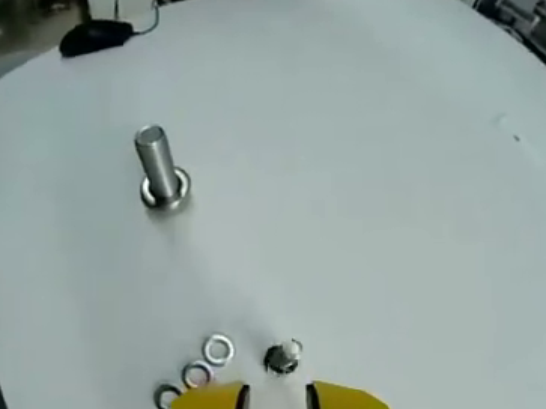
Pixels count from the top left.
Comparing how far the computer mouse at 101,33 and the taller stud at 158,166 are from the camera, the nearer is the taller stud.
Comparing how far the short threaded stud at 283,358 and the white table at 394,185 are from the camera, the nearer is the short threaded stud.
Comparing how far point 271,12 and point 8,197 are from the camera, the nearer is point 8,197.
